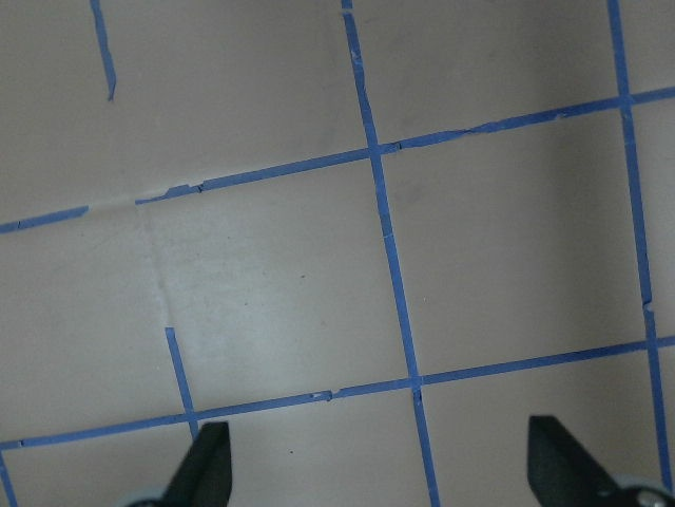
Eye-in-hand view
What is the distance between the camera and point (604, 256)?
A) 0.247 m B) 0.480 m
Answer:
B)
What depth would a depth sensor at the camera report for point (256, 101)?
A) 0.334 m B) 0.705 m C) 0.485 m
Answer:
C)
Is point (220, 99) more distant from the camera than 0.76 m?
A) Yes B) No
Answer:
B)
